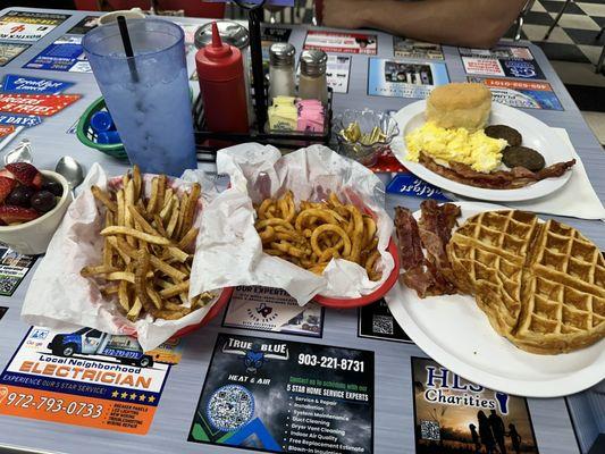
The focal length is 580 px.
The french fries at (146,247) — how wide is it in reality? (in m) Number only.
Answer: 0.122
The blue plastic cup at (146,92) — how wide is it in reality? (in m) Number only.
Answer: 0.101
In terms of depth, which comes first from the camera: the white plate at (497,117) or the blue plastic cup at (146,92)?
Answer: blue plastic cup
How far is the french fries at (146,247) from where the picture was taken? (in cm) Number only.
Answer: 61.1
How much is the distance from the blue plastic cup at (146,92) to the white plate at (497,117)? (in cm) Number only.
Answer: 54.1
